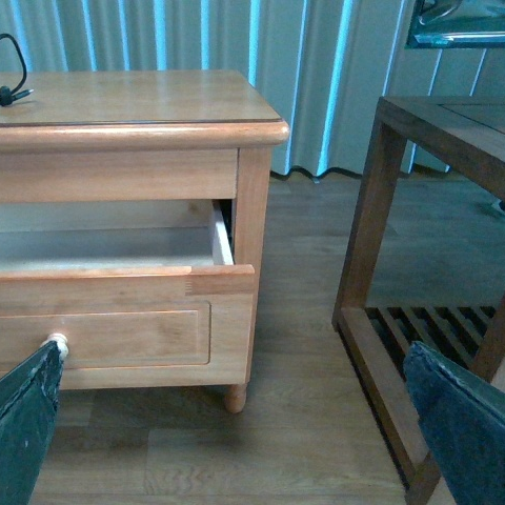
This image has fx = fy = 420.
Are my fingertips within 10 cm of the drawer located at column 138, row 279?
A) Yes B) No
B)
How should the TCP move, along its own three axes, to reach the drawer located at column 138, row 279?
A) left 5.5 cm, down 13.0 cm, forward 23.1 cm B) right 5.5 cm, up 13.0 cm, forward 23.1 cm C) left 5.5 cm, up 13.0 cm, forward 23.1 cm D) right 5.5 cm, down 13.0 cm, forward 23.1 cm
A)
